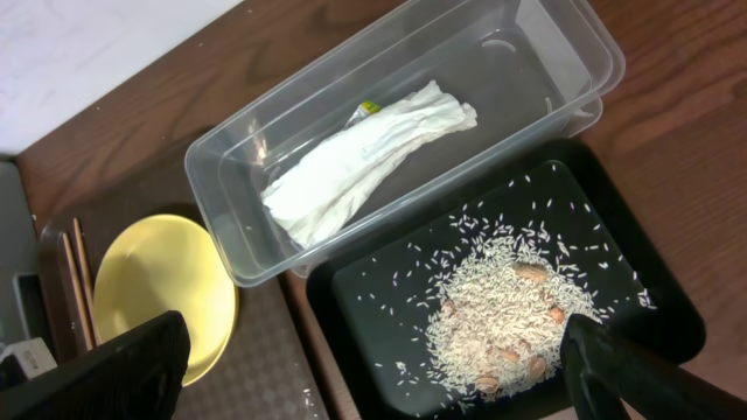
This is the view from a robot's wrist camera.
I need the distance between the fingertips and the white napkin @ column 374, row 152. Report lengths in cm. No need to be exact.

26 cm.

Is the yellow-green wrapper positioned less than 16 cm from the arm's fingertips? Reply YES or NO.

NO

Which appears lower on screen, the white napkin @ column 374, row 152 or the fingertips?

The fingertips.

